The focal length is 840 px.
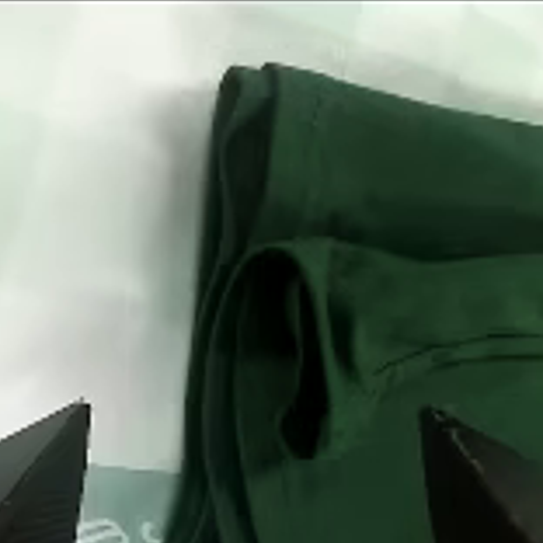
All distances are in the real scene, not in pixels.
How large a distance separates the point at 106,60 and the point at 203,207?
4.4 centimetres

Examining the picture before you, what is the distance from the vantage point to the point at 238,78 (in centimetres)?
21.6

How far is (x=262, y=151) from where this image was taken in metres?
0.223

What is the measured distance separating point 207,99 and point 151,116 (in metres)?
0.017

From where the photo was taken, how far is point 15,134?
0.617ft

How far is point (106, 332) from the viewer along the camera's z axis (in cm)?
20.7

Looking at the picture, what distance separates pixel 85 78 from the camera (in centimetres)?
19.6

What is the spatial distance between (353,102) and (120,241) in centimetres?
8.0

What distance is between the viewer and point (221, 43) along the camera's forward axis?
215 millimetres

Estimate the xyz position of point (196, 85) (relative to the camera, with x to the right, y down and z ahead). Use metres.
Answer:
(-0.019, -0.047, 0.213)

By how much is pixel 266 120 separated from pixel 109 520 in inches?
4.43

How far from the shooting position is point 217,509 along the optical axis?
8.98 inches

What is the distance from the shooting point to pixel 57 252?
19.8cm

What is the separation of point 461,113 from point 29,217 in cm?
13.6

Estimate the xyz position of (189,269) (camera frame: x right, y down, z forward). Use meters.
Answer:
(-0.021, 0.000, 0.219)

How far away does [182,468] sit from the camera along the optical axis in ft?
0.741

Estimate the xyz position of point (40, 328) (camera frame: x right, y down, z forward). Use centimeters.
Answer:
(-5.5, 1.4, 19.8)

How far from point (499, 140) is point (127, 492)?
0.154m
